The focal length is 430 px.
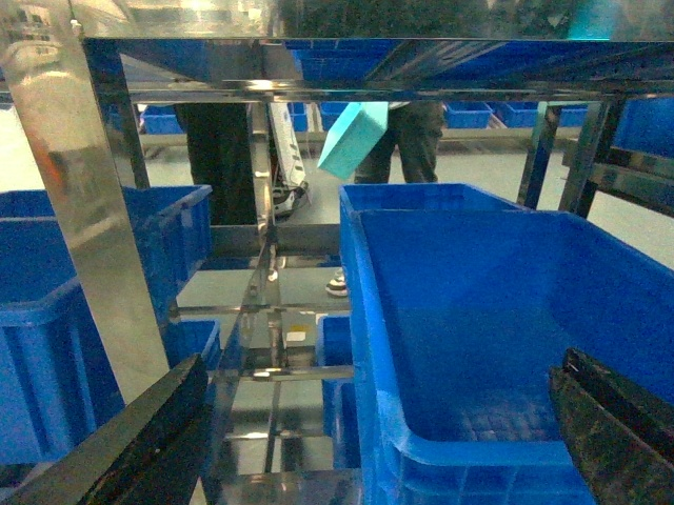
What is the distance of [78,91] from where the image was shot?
183 millimetres

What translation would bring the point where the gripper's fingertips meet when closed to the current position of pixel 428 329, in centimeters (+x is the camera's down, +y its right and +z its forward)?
(7.4, 11.0, 52.2)

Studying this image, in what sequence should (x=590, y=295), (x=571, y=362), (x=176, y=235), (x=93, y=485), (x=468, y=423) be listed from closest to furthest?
(x=93, y=485) < (x=571, y=362) < (x=468, y=423) < (x=590, y=295) < (x=176, y=235)

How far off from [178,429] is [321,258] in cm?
95.7

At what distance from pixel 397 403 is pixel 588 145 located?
0.875 meters

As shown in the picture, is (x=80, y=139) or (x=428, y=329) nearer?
(x=80, y=139)

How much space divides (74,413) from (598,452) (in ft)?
1.469

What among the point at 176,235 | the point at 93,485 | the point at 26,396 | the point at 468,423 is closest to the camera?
the point at 93,485

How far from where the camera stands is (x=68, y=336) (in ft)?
1.247

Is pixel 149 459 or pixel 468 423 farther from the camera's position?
pixel 468 423

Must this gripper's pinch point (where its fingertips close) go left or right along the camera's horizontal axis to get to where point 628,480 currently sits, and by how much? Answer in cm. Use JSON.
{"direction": "right", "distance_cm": 4.4}

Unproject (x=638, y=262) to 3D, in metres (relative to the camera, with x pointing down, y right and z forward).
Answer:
(-0.001, 0.328, 0.476)

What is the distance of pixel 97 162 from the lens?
0.213 m

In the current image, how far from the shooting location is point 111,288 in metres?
0.248

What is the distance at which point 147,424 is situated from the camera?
7.4 centimetres

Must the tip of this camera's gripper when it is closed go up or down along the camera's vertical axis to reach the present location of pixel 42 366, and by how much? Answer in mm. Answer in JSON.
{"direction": "down", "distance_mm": 66}

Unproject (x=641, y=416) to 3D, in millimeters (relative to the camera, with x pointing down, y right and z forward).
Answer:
(27, 52, 75)

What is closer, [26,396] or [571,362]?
[571,362]

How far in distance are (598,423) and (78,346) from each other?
427 millimetres

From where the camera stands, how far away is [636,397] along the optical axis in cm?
7.9

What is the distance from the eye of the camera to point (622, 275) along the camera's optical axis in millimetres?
501

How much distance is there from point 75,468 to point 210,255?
3.195 feet

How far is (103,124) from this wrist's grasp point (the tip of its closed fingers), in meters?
0.191

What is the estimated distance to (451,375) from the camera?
532 millimetres

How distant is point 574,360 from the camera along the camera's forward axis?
0.309ft

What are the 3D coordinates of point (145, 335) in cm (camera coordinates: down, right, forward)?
(4.4, -12.3, 26.2)

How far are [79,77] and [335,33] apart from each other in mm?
114
